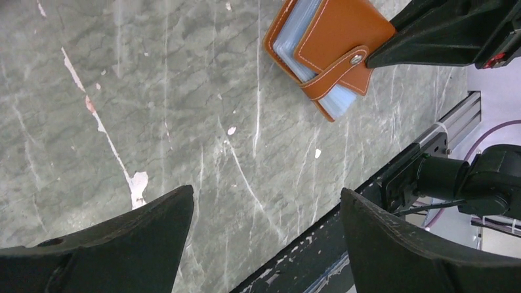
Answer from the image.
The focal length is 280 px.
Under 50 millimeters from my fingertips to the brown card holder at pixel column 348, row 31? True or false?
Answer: False.
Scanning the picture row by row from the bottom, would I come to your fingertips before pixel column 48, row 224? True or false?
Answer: False.
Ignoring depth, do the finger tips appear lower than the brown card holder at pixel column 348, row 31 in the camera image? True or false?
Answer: True.
